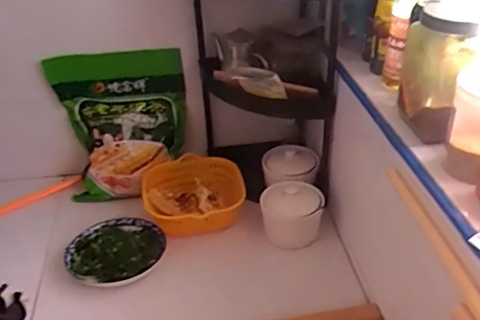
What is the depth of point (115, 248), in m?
0.909
